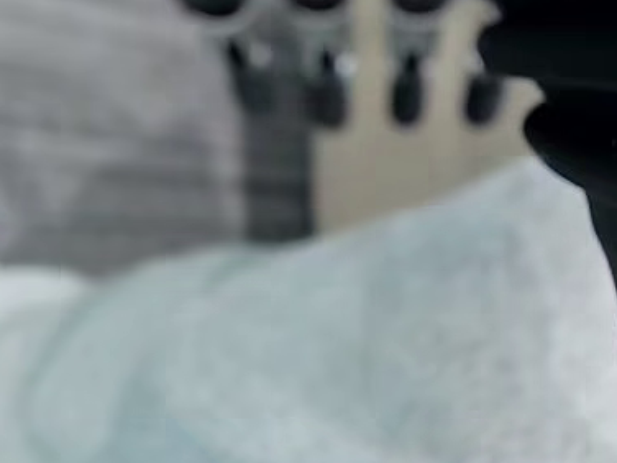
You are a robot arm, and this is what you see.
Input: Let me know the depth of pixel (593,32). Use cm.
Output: 5.5 cm.
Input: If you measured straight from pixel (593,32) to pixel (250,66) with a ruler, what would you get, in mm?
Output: 90 mm.
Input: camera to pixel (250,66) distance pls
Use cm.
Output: 13.0 cm.
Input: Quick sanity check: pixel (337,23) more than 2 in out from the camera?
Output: Yes.
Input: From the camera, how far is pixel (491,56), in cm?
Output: 6.9 cm.
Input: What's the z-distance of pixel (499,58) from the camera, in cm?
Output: 6.8 cm.
